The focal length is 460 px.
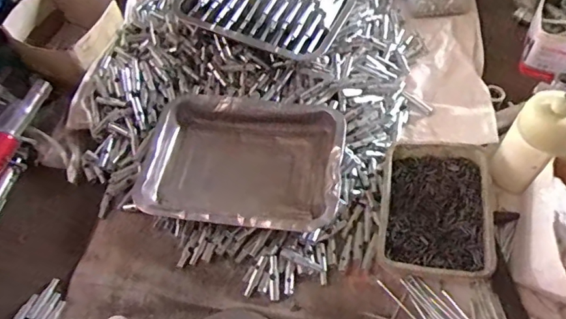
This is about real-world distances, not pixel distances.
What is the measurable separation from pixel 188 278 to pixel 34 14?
0.53m

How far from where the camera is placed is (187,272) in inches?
22.19

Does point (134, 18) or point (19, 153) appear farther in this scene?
point (134, 18)

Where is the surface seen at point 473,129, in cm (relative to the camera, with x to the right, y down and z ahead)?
(25.7, -4.0, 62.1)

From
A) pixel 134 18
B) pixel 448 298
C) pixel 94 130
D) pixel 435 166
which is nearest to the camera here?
pixel 448 298

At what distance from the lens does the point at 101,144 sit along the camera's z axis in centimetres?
65.5

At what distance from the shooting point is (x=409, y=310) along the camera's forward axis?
523mm

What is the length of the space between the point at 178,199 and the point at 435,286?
329mm

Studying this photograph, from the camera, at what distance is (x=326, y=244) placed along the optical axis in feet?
1.86

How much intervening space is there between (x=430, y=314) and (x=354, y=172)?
7.47 inches

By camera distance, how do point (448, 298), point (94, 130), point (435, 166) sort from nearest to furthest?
point (448, 298) < point (435, 166) < point (94, 130)

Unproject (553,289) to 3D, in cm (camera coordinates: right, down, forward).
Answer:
(26.8, 12.9, 46.0)

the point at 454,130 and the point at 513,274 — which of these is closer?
the point at 513,274

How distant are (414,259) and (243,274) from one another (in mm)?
201

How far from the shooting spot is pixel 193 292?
551 mm

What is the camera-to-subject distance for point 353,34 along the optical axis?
729mm

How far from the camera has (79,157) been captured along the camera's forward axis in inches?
25.46

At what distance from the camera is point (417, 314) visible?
0.52 meters

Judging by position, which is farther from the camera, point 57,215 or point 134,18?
point 134,18

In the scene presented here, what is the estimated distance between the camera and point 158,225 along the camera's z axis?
59.4 cm

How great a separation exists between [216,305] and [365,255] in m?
0.19

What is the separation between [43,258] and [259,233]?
27.8cm

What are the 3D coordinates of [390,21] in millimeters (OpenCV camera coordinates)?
(183, -234, 777)
